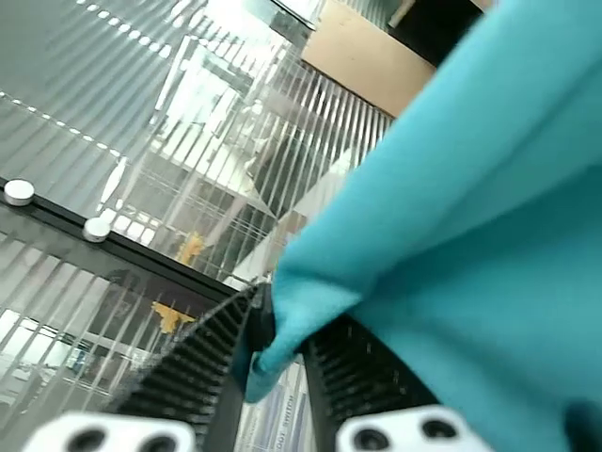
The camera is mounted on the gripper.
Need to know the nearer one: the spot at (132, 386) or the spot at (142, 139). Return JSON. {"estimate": "spot at (132, 386)"}
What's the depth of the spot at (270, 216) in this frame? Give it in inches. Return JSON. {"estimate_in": 41.9}
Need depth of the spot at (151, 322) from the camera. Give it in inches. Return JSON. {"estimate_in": 29.4}
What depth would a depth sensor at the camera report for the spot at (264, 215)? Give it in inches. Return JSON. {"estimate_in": 41.6}
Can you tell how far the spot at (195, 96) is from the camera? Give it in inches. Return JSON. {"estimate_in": 42.9}
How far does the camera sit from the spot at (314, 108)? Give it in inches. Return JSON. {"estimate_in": 53.0}
